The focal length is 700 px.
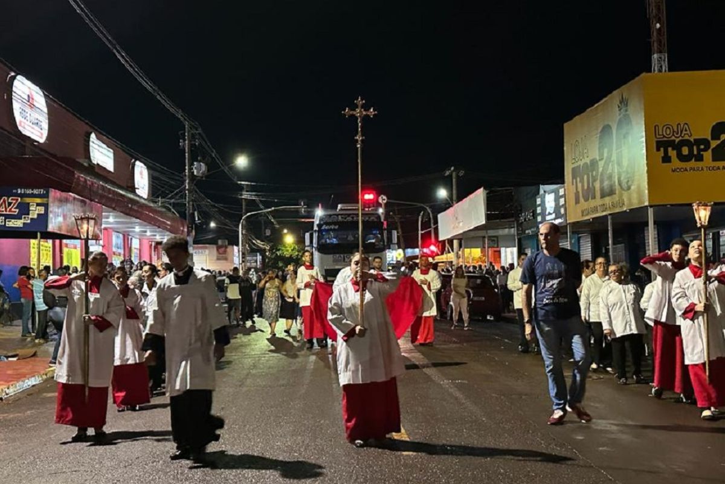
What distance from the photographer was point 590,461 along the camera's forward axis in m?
5.71

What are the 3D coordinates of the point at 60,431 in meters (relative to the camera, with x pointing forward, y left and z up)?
(7.50, 3.22, -2.02)

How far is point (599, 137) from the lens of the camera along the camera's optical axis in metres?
14.2

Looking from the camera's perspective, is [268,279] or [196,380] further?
[268,279]

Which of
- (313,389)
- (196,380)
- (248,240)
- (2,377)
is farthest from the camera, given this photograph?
(248,240)

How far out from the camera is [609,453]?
598cm

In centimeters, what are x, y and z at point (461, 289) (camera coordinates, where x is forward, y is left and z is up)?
(1803, -255, -122)

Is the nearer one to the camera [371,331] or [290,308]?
[371,331]

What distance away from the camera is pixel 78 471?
5.79 meters

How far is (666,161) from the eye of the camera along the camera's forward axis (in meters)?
12.1

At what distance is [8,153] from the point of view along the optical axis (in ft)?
67.3

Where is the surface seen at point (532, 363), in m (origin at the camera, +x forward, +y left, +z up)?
(11.66, -2.82, -2.02)

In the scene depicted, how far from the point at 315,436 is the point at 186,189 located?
81.4 feet

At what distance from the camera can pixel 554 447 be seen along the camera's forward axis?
6176 millimetres

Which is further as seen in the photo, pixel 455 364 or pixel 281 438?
pixel 455 364

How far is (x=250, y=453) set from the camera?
245 inches

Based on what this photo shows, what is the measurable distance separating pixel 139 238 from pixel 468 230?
1745 centimetres

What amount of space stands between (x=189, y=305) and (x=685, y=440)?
462cm

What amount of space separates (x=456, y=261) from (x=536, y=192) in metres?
8.64

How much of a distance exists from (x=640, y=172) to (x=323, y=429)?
8025 millimetres

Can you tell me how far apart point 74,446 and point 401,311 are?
3.87m

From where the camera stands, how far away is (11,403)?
31.6 ft

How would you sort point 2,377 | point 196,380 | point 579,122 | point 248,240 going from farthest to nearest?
1. point 248,240
2. point 579,122
3. point 2,377
4. point 196,380
